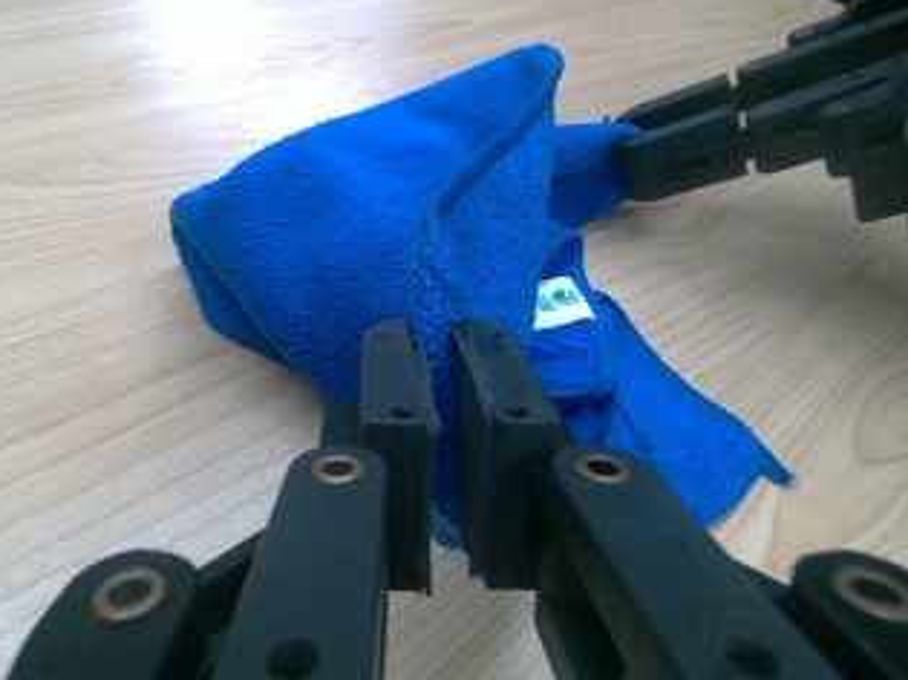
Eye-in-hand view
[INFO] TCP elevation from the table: 5.7 centimeters
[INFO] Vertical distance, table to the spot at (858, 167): 5.5 centimeters
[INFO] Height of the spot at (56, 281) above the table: 0.0 centimeters
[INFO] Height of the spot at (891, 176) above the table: 5.3 centimeters
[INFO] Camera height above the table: 14.6 centimeters
